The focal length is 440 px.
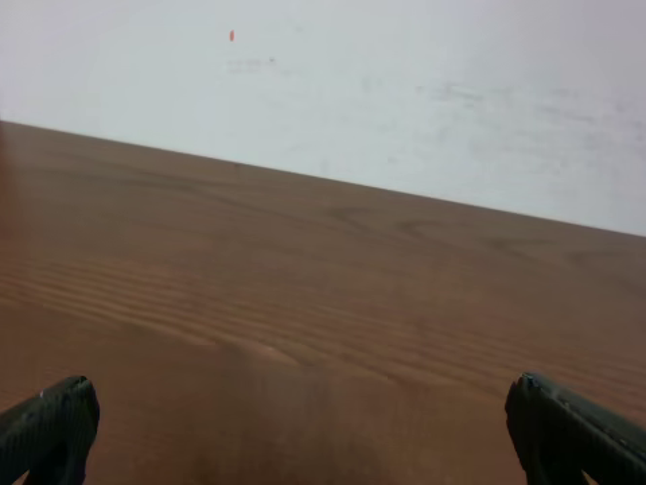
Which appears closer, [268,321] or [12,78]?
[268,321]

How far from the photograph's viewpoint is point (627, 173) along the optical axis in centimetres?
57.9

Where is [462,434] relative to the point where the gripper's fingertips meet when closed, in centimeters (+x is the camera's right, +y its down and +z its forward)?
(9.7, 9.4, 19.9)

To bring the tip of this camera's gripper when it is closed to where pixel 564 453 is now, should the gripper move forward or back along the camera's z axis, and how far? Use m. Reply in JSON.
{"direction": "back", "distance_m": 0.017}

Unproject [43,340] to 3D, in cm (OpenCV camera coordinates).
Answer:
(-20.1, 7.0, 30.4)

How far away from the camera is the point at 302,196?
566mm

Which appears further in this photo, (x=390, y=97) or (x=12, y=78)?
(x=12, y=78)

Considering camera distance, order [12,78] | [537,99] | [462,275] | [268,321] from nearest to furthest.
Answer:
[268,321]
[462,275]
[537,99]
[12,78]

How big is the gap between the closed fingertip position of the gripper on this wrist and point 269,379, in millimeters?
225

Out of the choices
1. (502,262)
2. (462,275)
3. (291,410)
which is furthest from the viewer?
(502,262)

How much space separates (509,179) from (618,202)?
150mm

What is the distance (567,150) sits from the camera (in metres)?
0.570

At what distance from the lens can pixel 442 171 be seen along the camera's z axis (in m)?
0.600

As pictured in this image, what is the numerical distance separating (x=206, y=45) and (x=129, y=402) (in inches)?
17.54

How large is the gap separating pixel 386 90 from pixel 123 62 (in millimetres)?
350

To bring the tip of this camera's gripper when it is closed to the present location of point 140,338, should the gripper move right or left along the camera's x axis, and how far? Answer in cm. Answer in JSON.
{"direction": "left", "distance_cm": 13.1}

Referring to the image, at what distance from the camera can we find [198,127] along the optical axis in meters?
0.602

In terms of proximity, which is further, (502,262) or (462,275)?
(502,262)

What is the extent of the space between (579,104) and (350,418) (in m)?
0.480

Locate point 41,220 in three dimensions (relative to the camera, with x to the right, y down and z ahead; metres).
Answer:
(-0.286, -0.023, 0.429)

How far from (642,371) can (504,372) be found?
0.131m

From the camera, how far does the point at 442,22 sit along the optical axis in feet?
1.665

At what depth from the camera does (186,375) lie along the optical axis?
0.981ft

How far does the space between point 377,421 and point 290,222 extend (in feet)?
0.864

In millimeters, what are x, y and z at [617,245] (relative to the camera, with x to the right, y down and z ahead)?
(381, 4, 579)

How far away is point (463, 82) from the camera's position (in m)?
0.539

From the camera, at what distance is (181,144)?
618 mm
